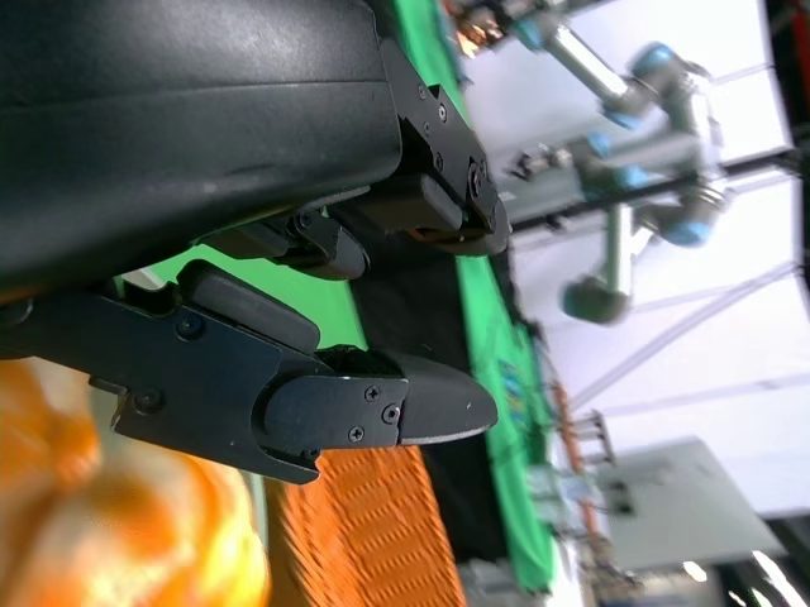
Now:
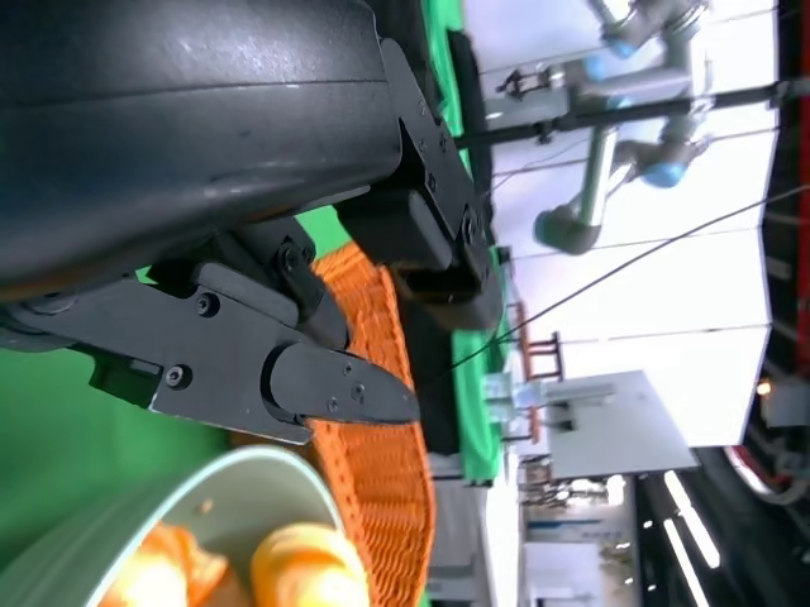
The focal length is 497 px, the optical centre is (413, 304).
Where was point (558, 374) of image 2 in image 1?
[608, 461]
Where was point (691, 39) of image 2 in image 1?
[692, 101]
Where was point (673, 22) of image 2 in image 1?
[673, 91]
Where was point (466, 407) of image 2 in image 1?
[510, 507]
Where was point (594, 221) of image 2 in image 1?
[622, 288]
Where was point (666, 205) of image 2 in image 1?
[698, 264]
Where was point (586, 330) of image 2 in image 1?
[632, 398]
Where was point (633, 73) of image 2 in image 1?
[638, 144]
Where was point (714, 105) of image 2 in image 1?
[725, 173]
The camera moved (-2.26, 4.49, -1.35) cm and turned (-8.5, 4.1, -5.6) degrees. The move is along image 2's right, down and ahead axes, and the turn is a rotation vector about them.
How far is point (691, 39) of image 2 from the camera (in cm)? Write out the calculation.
Same point in image 1: (692, 101)
Lens distortion: small
With the camera's turn undone = (692, 101) rotated by (8.5, -4.1, 5.6) degrees = (687, 48)
Shift in y = 48 − 39 = 9 px, too small to triangulate
Estimated depth ≈ 144.3 cm
